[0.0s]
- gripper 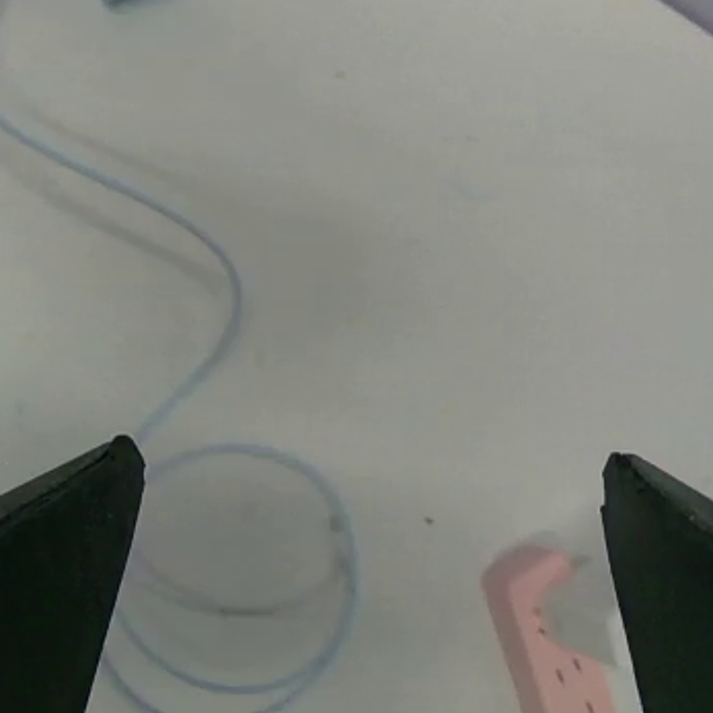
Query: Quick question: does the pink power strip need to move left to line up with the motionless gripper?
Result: yes
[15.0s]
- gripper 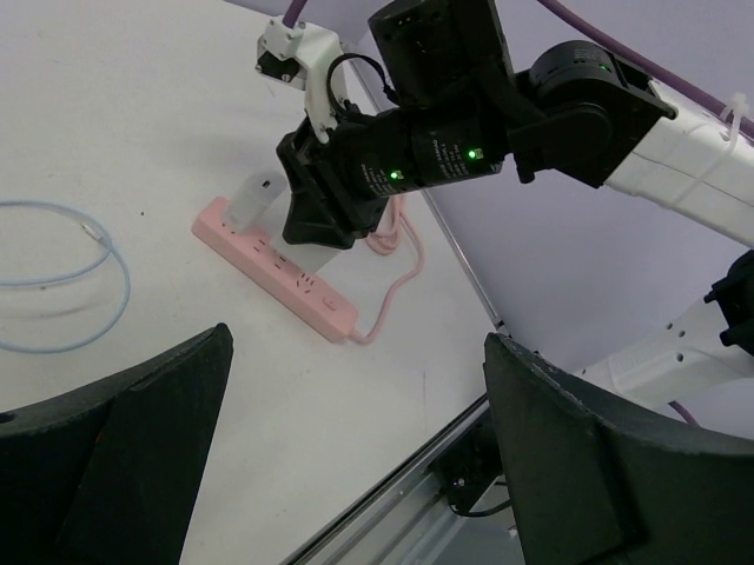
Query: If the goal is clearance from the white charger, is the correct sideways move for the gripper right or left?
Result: right
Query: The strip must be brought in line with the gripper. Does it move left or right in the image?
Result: right
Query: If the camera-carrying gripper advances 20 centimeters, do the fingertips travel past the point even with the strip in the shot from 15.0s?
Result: no
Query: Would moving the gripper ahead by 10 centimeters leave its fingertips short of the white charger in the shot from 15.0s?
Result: yes
